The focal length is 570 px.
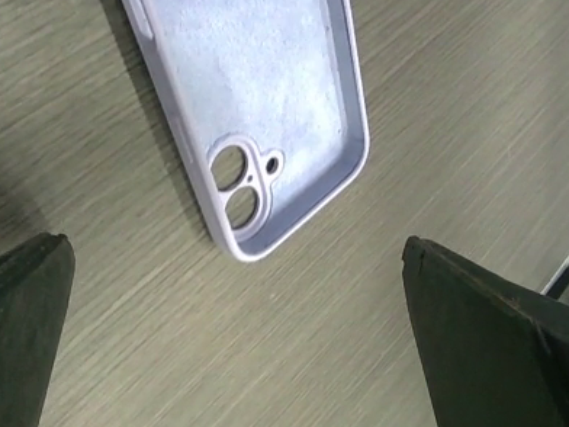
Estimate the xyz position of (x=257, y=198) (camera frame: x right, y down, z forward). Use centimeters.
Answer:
(-1.0, -0.6, 20.5)

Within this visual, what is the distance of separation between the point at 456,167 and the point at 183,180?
17.8 cm

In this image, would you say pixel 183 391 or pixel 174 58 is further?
pixel 183 391

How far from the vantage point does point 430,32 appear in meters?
0.249

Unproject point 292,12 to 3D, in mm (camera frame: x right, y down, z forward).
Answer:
(3, -66, 184)

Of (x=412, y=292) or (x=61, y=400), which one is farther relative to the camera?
(x=61, y=400)

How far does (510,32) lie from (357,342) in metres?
0.180

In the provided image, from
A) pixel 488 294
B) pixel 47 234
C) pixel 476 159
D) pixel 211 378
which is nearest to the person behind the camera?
pixel 488 294

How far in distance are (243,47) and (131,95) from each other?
40mm

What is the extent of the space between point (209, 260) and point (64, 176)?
66mm

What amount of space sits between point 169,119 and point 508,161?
0.253m

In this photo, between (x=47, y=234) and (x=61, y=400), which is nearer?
(x=47, y=234)

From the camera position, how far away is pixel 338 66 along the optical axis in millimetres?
208

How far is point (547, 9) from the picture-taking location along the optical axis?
323 mm

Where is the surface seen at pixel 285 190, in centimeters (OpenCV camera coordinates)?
(0.0, -0.9, 21.3)

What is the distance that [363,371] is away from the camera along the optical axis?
1.014 ft

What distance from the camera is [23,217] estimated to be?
5.77 inches

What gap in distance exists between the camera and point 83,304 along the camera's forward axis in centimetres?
16.9

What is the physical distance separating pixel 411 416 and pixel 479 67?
220 millimetres

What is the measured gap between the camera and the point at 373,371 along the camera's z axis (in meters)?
0.317

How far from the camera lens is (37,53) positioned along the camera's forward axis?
134mm

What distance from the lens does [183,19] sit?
0.157 meters

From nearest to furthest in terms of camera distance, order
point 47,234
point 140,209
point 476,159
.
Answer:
point 47,234, point 140,209, point 476,159
